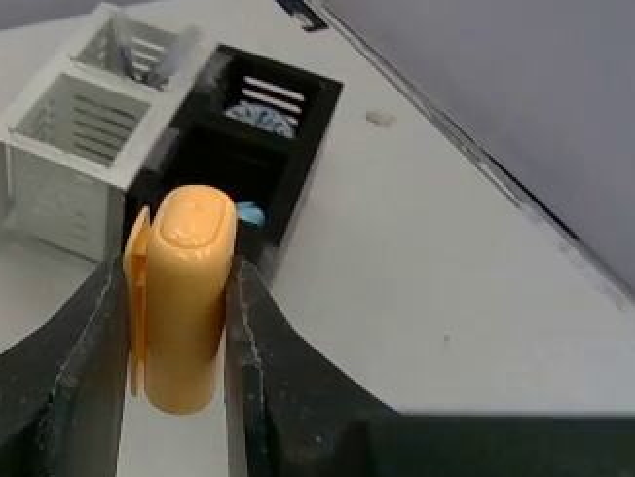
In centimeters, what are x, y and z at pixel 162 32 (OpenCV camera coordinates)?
(-12.7, -16.9, 60.7)

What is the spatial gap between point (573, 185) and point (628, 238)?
0.226 feet

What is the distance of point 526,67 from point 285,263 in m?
0.32

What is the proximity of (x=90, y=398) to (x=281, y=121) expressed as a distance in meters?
0.54

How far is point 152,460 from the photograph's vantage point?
512 millimetres

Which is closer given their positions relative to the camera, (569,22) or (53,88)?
(53,88)

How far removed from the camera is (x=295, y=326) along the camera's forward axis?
61.2 centimetres

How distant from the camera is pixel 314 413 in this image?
0.262 ft

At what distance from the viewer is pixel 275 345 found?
0.10 m

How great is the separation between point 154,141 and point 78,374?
0.45 metres

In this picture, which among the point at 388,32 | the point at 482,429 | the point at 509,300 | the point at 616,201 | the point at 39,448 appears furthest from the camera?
the point at 388,32

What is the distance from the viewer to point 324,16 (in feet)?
3.00

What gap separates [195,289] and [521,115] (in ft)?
2.30

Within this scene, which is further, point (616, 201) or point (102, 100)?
point (616, 201)

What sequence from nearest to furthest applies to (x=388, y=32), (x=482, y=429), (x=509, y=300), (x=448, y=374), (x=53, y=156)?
1. (x=482, y=429)
2. (x=53, y=156)
3. (x=448, y=374)
4. (x=509, y=300)
5. (x=388, y=32)

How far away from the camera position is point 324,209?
704 millimetres

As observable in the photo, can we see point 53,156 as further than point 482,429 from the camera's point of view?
Yes

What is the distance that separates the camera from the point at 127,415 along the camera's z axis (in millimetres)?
527

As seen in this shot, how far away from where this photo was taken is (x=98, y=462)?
108mm

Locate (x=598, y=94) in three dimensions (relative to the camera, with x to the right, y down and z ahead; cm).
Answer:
(24.7, -12.9, 71.0)

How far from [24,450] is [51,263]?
1.831 feet

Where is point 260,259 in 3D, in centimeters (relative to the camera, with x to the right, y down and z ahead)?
(-3.9, 1.4, 50.6)

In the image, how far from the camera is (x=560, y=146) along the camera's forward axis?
0.76 meters
